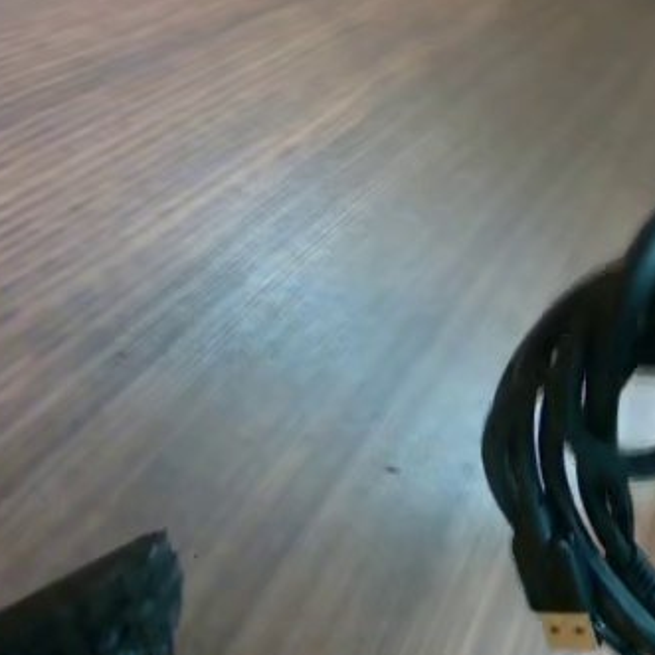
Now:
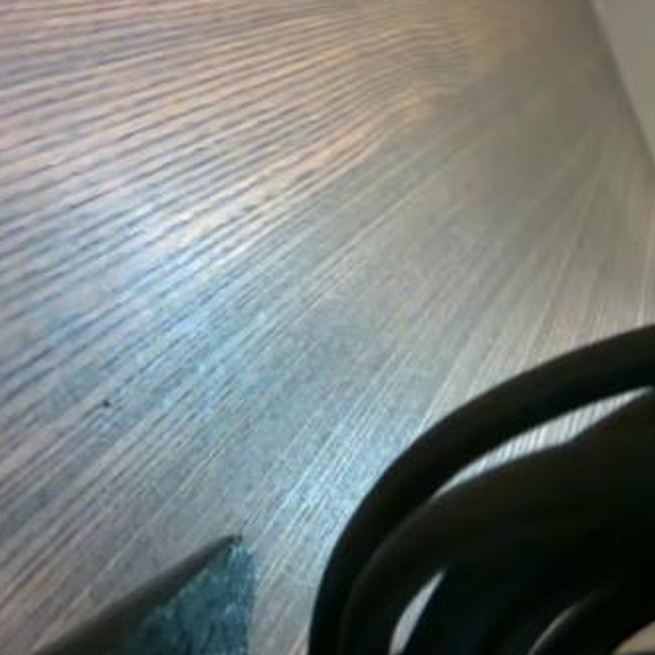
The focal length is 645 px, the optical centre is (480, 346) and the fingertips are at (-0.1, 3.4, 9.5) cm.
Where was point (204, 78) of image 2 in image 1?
[181, 85]
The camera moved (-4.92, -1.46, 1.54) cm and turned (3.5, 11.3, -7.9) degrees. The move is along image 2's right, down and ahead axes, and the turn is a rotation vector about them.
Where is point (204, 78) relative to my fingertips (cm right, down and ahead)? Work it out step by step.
Same point in image 1: (181, 85)
Lens distortion: small
Corrected for the turn = (181, 85) rotated by (-3.5, -11.3, 7.9) degrees = (62, 52)
Disparity in x = 62 - 204 = -142 px
Pixels from centre = 62 - 480 = -418 px
Depth = (focal length * move right - pixels from centre * move ahead) / disparity = (645 * (-4.92) - (-418) * 1.54) / (-142) = (-3173.4 - (-643.72)) / (-142) = -2529.68 / (-142) = 17.8 cm
Right of the camera = (x - centre x) * depth / focal length = (204 - 480) * 17.8 / 645 = -7.6 cm
Down from the camera = (y - centre y) * depth / focal length = (78 - 346) * 17.8 / 645 = -7.4 cm
Offset = (right, down, depth) - fingertips = (-7.6, -7.4, 17.8) - (-0.1, 3.4, 9.5) = (-7.5, -10.8, 8.3) cm
Is that point where the fingertips would close? no
